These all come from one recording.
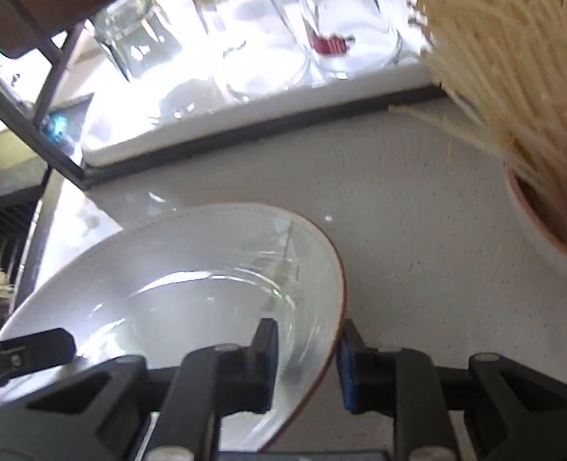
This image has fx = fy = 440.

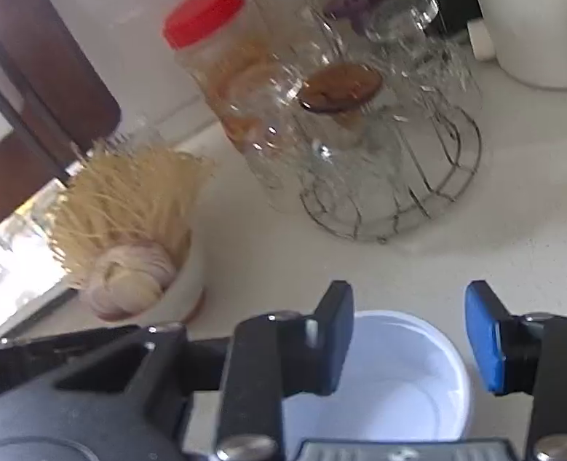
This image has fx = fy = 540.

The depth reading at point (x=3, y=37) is 19.2 inches.
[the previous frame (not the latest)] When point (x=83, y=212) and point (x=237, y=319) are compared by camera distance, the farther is point (x=83, y=212).
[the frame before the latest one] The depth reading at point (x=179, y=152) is 11.7 inches.
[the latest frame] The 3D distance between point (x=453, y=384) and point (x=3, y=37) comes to 20.7 inches.
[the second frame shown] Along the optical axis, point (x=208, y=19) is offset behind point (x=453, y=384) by 7.7 inches.
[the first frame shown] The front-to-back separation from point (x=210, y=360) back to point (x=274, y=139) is 7.6 inches.
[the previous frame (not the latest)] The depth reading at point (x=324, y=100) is 10.3 inches.
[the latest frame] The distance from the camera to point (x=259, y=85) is 15.9 inches.
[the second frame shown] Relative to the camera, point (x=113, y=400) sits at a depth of 2.8 inches.
